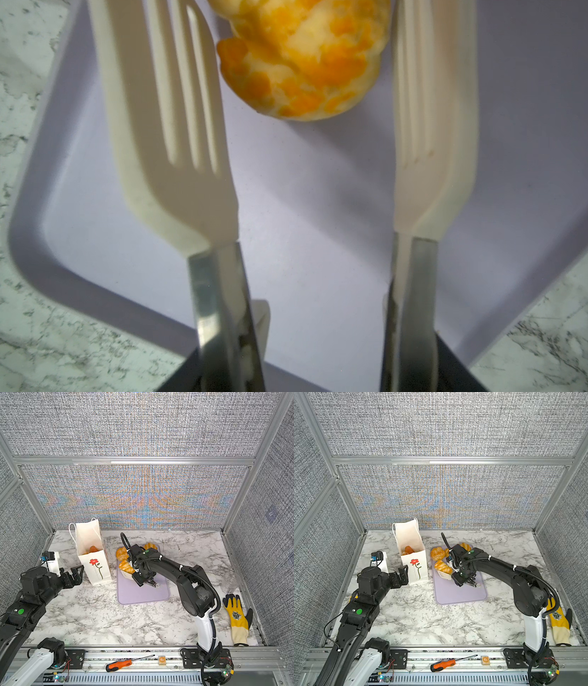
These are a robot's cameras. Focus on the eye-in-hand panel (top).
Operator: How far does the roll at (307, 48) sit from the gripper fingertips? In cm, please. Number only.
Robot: 9
